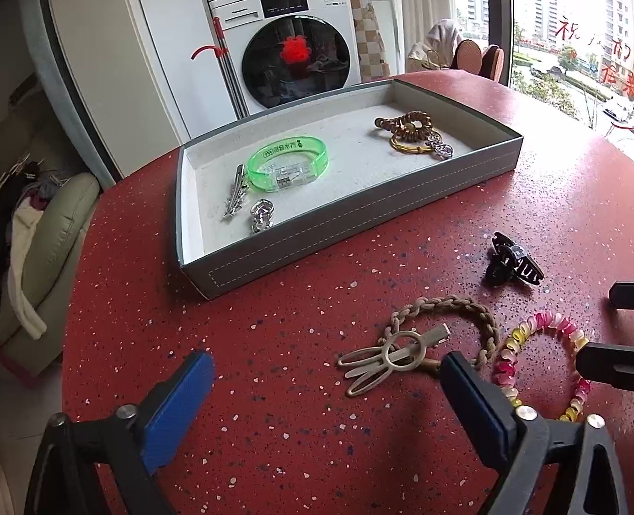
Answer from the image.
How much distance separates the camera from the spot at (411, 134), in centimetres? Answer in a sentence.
Measured from the camera, the spot at (411, 134) is 24.9 centimetres away.
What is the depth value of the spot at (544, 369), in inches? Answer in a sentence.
The distance between the lens and the spot at (544, 369) is 4.1 inches.
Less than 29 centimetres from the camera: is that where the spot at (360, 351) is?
yes
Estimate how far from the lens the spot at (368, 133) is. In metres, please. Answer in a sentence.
The camera is separated from the spot at (368, 133) by 0.278 metres.
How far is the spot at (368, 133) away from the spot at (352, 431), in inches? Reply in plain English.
Straight-line distance, the spot at (368, 133) to the spot at (352, 431): 10.8 inches.
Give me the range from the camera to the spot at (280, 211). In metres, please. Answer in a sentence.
The spot at (280, 211) sits 0.214 metres from the camera.
